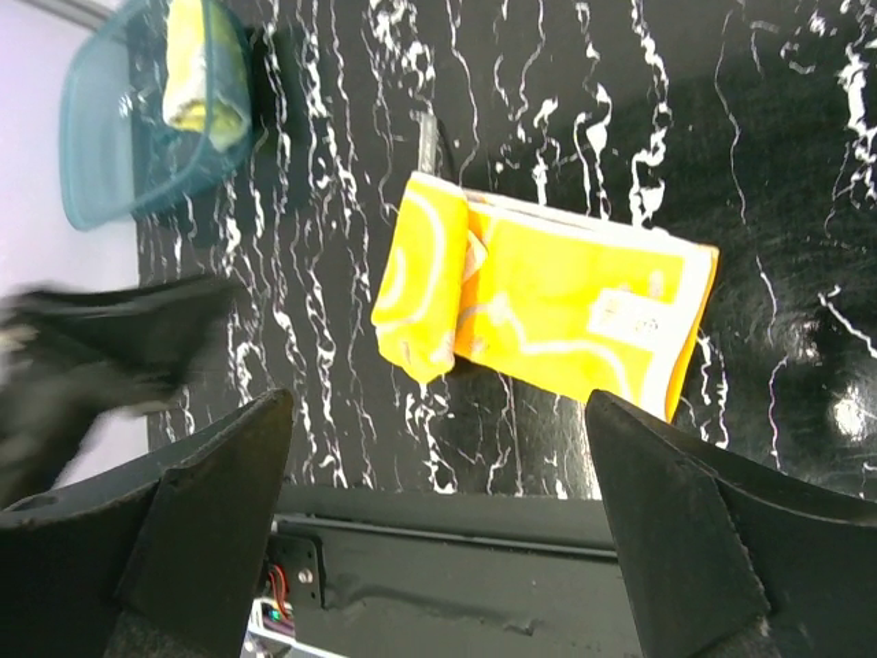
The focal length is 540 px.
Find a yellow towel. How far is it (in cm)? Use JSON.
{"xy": [567, 302], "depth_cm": 37.5}
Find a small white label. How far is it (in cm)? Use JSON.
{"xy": [628, 318], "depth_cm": 34.6}
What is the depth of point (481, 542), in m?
0.433
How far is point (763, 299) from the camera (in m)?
0.317
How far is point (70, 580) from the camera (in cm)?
6.1
